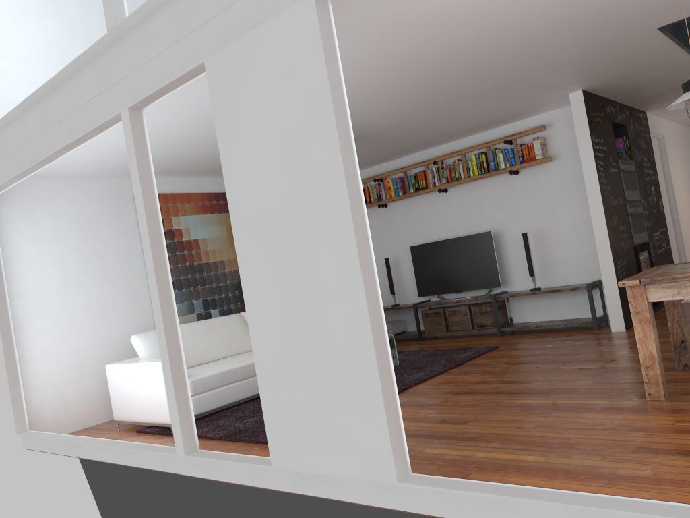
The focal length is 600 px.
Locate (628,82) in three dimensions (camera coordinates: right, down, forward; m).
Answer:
(2.92, -1.82, 6.17)

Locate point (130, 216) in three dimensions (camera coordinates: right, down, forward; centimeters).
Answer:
(-234, -47, 653)

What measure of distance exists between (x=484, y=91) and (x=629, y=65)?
1352 millimetres

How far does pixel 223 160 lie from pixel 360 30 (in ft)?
4.23

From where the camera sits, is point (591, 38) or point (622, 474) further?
point (591, 38)

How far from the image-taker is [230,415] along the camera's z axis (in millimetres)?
5187

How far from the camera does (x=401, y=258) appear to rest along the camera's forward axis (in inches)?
333

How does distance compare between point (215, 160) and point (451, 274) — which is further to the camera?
point (451, 274)

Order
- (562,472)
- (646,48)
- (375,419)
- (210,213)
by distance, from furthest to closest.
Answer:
(210,213)
(646,48)
(562,472)
(375,419)

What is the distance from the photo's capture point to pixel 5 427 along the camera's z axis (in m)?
6.47

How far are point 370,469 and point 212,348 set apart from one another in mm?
3729

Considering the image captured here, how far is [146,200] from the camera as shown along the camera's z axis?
3.57m

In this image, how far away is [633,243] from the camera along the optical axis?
21.9ft

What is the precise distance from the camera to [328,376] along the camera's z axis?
2698mm

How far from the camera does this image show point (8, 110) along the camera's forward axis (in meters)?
5.73

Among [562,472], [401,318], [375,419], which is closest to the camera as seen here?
[375,419]

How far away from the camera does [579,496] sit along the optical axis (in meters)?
2.07

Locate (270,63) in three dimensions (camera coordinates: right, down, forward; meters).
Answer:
(-0.34, -0.90, 2.75)

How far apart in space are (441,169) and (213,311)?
11.1 ft

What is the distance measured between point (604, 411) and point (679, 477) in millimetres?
1080

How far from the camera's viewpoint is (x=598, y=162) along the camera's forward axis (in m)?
6.18

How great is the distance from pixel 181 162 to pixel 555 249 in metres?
4.36

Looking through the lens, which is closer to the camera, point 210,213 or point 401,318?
point 210,213
